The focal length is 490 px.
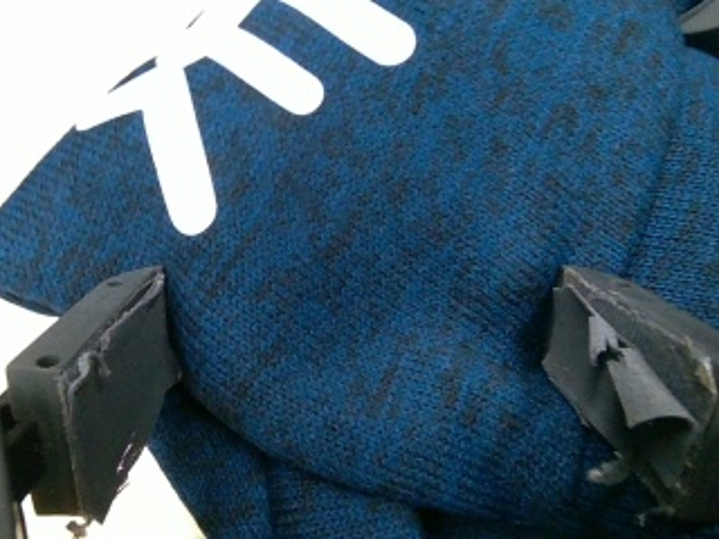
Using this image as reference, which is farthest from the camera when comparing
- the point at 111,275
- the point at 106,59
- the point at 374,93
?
the point at 106,59

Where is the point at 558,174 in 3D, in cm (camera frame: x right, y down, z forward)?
(4.2, -2.1, 10.9)

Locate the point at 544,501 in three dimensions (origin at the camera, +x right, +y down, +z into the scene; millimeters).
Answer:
(32, 40, 87)

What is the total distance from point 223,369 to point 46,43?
15.1cm

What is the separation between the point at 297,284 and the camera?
100mm

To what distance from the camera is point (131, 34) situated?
16.4 centimetres

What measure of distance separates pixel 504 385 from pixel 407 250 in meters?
0.033

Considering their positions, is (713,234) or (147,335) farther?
(713,234)

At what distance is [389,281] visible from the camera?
10.4cm

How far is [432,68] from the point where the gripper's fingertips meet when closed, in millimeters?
57

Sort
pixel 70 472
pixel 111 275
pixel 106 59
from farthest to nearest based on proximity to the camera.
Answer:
pixel 106 59 > pixel 111 275 > pixel 70 472

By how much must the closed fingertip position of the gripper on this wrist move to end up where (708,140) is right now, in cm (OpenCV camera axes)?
(7.9, -3.7, 0.3)

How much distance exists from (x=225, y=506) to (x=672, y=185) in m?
0.113

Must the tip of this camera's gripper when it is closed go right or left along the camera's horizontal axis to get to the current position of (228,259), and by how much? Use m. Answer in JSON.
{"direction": "left", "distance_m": 0.025}

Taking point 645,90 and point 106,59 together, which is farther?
point 106,59

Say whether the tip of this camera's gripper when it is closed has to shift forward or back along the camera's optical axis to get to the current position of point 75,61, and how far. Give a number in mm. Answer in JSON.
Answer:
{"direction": "forward", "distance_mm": 44}

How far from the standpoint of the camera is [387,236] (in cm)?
10.5

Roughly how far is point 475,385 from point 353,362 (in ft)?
0.080

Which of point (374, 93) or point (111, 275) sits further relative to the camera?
point (374, 93)

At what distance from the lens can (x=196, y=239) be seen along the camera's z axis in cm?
9.2

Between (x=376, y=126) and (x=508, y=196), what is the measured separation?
33 mm

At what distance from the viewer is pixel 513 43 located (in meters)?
0.117

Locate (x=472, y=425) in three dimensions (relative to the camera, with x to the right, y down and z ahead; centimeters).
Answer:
(2.1, 3.0, 9.6)

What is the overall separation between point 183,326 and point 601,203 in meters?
0.086

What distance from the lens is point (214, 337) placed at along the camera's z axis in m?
0.087

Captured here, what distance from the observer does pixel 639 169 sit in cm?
11.0

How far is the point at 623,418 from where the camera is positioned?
0.252 feet
